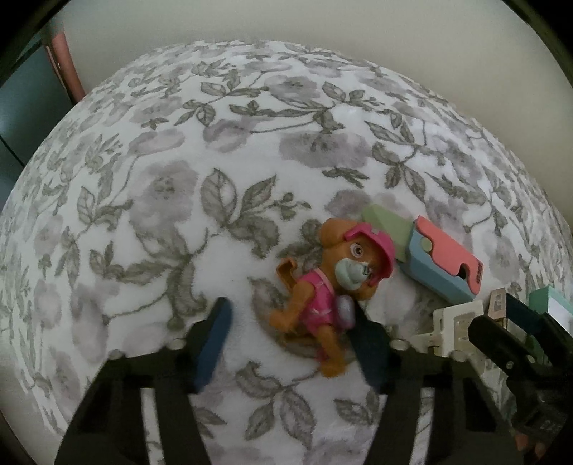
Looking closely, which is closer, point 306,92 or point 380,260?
point 380,260

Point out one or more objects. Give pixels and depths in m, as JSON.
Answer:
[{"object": "floral blanket", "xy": [179, 179], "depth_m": 0.153}, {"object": "toy dog", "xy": [322, 286], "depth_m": 0.105}]

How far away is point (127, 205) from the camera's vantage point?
143 mm

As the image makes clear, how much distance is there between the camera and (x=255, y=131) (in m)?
0.174

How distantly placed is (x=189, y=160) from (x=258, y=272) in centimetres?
11.1

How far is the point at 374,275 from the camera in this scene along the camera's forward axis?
104mm

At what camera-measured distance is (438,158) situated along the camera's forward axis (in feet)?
0.574

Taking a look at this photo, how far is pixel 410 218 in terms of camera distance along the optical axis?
14.8 centimetres

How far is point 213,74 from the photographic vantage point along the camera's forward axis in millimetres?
225

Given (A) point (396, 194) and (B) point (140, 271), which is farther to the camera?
(A) point (396, 194)

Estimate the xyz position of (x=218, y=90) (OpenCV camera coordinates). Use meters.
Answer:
(-0.080, -0.185, 0.205)

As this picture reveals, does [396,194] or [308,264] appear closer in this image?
[308,264]

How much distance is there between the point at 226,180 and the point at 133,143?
5.21 inches

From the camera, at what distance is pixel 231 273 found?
0.421 ft

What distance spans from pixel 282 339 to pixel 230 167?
0.415 ft

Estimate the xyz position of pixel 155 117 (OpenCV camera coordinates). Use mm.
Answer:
(-149, -146, 188)

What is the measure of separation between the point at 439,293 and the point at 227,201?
15.8 cm

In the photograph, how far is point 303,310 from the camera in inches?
4.03
